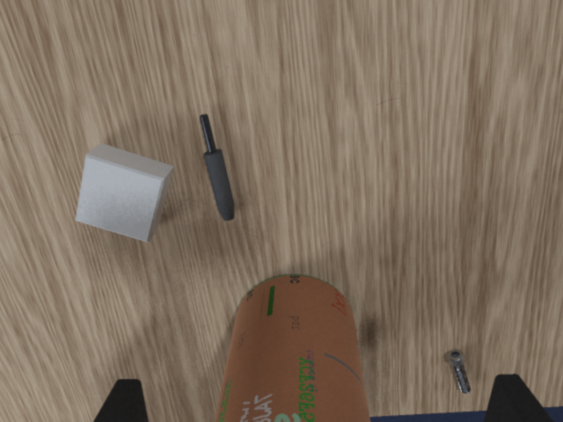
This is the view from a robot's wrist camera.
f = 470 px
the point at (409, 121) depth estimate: 8.4 inches
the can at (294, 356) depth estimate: 7.5 inches
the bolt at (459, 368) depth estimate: 10.4 inches
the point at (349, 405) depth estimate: 7.0 inches
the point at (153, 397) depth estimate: 11.6 inches
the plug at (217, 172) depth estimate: 8.6 inches
